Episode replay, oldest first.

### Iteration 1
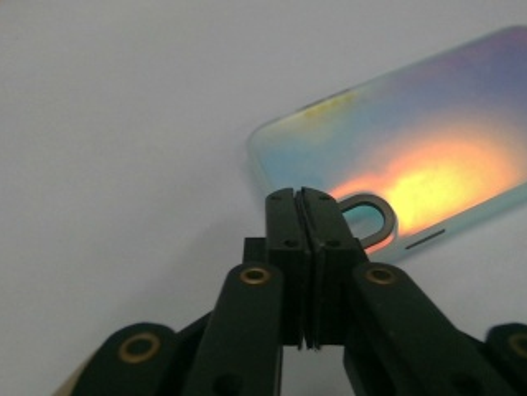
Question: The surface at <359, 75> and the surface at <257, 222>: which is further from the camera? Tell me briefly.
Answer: I think the surface at <359, 75>.

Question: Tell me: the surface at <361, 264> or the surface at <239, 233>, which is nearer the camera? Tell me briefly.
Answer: It looks like the surface at <361, 264> is nearer.

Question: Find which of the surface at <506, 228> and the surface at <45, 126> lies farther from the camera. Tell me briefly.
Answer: Looks like the surface at <45, 126>.


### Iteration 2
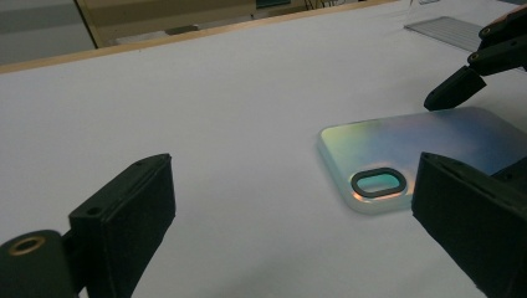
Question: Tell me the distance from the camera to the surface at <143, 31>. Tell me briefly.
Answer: Around 1282 millimetres.

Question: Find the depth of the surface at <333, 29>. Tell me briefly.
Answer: 397 millimetres from the camera.

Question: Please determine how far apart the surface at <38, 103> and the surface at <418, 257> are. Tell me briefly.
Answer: About 341 millimetres, straight-line.

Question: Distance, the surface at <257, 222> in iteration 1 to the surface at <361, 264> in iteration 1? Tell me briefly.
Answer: Looks like 73 millimetres.

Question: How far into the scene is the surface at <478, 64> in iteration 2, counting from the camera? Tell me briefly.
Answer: I'd estimate 200 millimetres.

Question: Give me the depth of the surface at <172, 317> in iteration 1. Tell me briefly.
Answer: The surface at <172, 317> in iteration 1 sits about 129 millimetres away.

